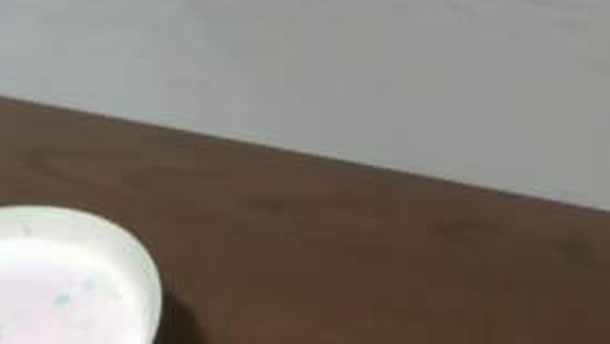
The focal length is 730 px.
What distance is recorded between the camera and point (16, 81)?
2.191ft

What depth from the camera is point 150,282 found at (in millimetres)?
337

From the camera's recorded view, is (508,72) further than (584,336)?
Yes

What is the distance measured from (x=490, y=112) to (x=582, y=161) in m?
0.083

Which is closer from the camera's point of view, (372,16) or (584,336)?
(584,336)

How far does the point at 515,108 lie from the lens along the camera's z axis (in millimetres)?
580

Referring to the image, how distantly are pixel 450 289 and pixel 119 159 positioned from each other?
0.283m

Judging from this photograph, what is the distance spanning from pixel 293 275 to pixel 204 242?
2.68 inches

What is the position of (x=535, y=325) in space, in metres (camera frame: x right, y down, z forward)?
(0.140, 0.093, 0.434)

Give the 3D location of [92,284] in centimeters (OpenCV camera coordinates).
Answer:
(-10.4, 5.5, 34.9)

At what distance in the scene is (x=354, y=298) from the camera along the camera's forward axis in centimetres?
43.8

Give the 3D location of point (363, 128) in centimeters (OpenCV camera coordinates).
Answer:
(4.8, -3.5, 61.2)

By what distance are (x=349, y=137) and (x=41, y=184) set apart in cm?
25.0

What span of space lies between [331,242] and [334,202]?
0.059 m

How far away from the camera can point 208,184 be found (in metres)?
0.558

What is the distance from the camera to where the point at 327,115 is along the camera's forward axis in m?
0.614

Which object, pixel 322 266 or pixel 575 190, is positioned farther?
pixel 575 190

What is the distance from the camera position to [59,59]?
0.651 meters

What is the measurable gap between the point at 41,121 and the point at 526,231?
0.413m

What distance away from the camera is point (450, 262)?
49.1 centimetres

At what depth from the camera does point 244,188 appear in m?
0.557
